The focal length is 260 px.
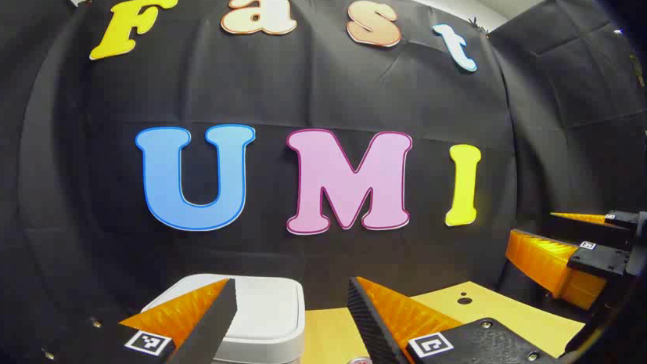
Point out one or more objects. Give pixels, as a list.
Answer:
- garbage bin (252,350)

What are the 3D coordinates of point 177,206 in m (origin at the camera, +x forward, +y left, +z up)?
(0.575, 0.380, -0.078)

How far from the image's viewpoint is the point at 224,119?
599mm

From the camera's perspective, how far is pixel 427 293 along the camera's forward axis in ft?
2.558

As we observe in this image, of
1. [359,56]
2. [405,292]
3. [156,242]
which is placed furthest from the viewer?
[405,292]

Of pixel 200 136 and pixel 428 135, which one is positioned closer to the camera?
pixel 200 136

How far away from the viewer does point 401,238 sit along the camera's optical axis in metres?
0.712

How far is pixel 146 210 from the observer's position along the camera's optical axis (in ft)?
1.839

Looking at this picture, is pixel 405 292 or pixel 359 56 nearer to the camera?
pixel 359 56

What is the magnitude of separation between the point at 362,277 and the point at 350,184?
0.321 m

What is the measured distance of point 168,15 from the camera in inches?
21.11

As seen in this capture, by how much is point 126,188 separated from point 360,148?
671 millimetres

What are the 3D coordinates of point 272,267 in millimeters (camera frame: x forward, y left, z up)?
(650, 136, -274)

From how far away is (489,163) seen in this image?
2.507ft

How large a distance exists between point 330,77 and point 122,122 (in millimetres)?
625

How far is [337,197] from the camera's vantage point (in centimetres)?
66.4

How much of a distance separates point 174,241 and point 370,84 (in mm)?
761

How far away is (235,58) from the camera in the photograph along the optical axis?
597 mm
